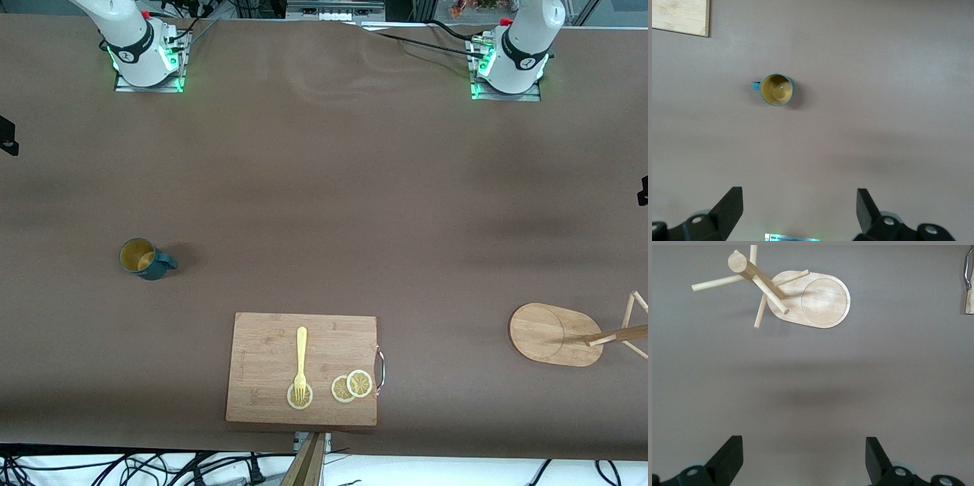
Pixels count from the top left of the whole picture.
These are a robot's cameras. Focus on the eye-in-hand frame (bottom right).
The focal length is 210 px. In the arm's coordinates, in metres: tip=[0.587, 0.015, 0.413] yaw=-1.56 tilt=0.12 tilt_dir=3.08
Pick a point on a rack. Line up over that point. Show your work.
Rack: at (825, 303)
Going straight down, the gripper lands at: (815, 353)
Error right in the image: about 0.027 m
Error up in the image: about 0.133 m
Image right, in the arm's axes = (cos(yaw), sin(yaw)) = (cos(-1.56), sin(-1.56)) = (0.011, -1.000)
Image up, in the arm's axes = (-sin(yaw), cos(yaw)) = (1.000, 0.011)
Move = error right * image right + error up * image up = 0.027 * (0.011, -1.000) + 0.133 * (1.000, 0.011) = (0.133, -0.026) m
Goal = tip + move = (0.587, 0.015) + (0.133, -0.026) = (0.720, -0.011) m
Distance to move = sqrt(0.133^2 + (-0.026)^2) = 0.136 m
Lined up before moving (within 0.02 m)? 0.136 >= 0.02, so no
